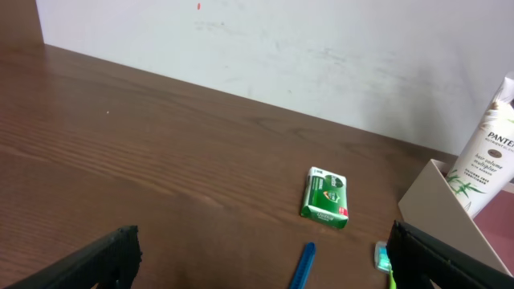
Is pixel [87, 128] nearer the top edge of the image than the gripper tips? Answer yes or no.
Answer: Yes.
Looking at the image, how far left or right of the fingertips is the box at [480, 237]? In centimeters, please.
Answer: 21.3 centimeters right.
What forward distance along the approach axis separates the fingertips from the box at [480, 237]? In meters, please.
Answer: Approximately 0.113 meters.
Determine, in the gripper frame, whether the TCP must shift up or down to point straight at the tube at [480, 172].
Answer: For pointing at the tube at [480, 172], the required vertical shift in the end effector's frame is down.
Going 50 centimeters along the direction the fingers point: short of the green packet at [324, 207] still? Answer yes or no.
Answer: No.
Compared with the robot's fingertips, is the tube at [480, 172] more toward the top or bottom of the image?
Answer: The tube at [480, 172] is closer to the top edge than the robot's fingertips.
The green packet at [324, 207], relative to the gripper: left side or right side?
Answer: From what I can see, right.
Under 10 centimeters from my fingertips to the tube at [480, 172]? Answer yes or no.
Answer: No.
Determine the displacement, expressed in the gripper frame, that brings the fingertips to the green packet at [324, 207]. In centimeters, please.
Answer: Move 8.2 centimeters right, 14.3 centimeters down and 19.0 centimeters forward.
